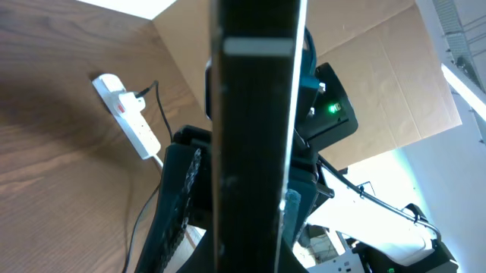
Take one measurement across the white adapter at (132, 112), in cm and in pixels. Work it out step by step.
Physical size ~ 20.4 cm
Edge pixels: (106, 73), (157, 151)
Size in pixels = sqrt((157 - 106)**2 + (151 - 73)**2) = 93 px
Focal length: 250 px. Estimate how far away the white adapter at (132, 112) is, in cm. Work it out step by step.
Depth = focal length * physical size / size in pixels = 250 * 20.4 / 93 = 54.8 cm
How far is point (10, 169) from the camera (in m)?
0.334
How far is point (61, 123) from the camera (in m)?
0.428
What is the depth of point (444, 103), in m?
0.762
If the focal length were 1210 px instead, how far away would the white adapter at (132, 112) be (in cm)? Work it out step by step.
Depth = focal length * physical size / size in pixels = 1210 * 20.4 / 93 = 265.4 cm
